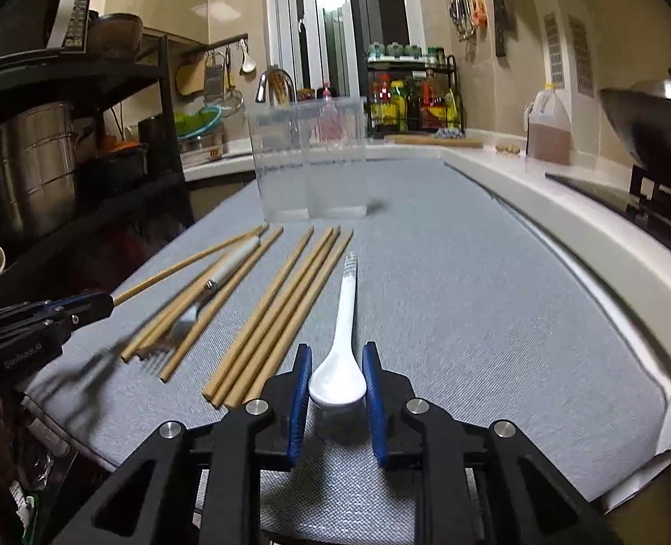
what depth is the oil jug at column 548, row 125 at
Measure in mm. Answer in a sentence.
It's about 569 mm away.

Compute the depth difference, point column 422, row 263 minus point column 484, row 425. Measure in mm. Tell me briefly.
About 139 mm further away.

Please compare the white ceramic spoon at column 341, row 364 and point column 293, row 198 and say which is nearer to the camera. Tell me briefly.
The white ceramic spoon at column 341, row 364.

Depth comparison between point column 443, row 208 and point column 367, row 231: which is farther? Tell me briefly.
Probably point column 443, row 208.

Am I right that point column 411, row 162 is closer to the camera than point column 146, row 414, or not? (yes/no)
no

